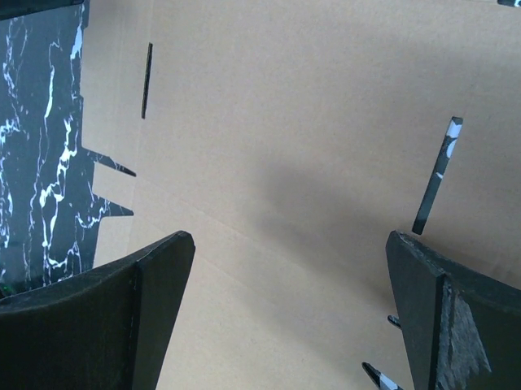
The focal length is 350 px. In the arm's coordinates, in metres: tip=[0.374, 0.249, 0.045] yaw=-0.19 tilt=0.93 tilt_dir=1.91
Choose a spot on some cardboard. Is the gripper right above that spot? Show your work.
Cardboard: pixel (308, 93)
Spot straight below the gripper: (323, 228)
Offset right in the image ≈ -0.006 m
Offset up in the image ≈ 0.065 m
Image right, in the arm's axes = (cos(yaw), sin(yaw)) = (cos(-0.19), sin(-0.19)) = (0.982, -0.189)
Image up, in the arm's axes = (-sin(yaw), cos(yaw)) = (0.189, 0.982)
Move = offset right × image right + offset up × image up = -0.006 × (0.982, -0.189) + 0.065 × (0.189, 0.982) = (0.006, 0.065) m
Goal = tip + move = (0.374, 0.249) + (0.006, 0.065) = (0.380, 0.314) m
Length of the move = √(0.006² + 0.065²) = 0.065 m
Lined up (within 0.02 m)? 0.065 ≥ 0.02, so no
